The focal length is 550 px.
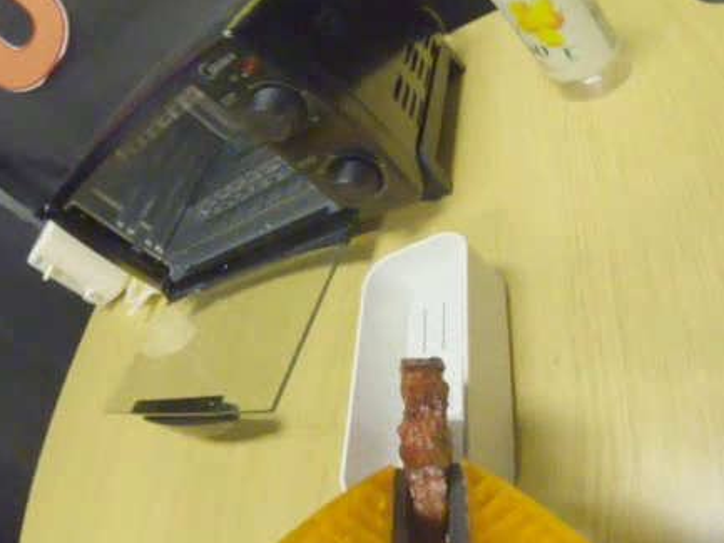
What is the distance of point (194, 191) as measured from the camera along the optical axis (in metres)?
0.615

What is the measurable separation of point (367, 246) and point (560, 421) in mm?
242

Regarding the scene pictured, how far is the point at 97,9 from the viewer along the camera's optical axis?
0.673 metres

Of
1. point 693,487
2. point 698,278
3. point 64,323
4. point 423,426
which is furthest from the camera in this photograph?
point 64,323

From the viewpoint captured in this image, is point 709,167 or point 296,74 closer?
point 709,167

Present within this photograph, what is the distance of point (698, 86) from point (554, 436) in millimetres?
278

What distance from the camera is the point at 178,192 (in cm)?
59.5

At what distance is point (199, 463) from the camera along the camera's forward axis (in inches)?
16.43

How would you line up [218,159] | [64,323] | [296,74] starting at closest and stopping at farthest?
[296,74]
[218,159]
[64,323]

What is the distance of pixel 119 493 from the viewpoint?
19.33 inches

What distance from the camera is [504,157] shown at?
15.21 inches

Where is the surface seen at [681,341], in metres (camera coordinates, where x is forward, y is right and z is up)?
(0.213, 0.146, -0.038)

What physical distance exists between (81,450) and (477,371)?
2.136ft

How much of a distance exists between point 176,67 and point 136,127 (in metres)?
0.087

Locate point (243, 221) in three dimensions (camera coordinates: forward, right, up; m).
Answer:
(0.518, -0.118, 0.055)

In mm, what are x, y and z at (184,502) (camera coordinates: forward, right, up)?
(401, -156, -221)

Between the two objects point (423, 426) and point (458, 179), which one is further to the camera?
point (458, 179)

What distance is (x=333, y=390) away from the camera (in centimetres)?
35.7

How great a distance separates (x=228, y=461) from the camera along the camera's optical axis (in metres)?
0.391

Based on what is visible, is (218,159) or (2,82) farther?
(2,82)

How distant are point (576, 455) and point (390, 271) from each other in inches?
6.10

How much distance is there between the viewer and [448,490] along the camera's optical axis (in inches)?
4.84

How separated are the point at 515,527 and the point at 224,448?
1.142ft
